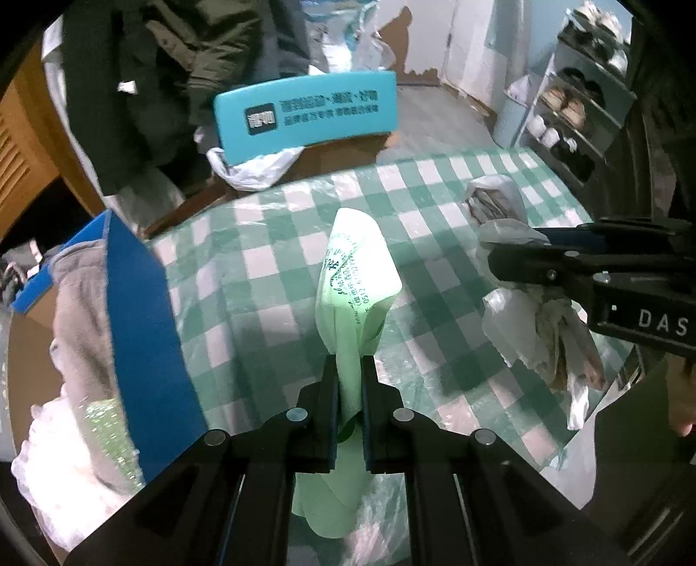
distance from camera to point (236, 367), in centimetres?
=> roughly 20.5cm
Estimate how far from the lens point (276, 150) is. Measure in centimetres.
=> roughly 41.1cm
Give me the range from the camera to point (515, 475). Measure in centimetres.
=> roughly 4.6cm
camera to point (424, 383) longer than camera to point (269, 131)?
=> no
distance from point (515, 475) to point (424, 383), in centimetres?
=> roughly 18.1cm
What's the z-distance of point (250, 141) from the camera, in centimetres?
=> roughly 38.1cm
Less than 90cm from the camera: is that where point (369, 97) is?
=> yes
